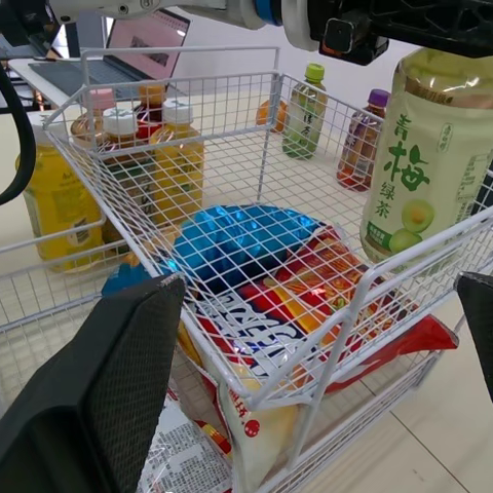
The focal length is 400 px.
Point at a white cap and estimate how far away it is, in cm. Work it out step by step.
Pixel: (120, 122)
Endpoints: (103, 121), (136, 121)
Apparent span = 136 - 103 = 33 px
Actual span ≈ 2.8 cm
Depth = focal length * actual span / apparent span = 400 * 2.8 / 33 = 33.9 cm
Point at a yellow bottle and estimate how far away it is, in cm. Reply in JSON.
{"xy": [180, 161], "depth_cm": 40.0}
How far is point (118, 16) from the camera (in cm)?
23.6
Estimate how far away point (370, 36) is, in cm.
18.3
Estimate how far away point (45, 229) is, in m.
0.37
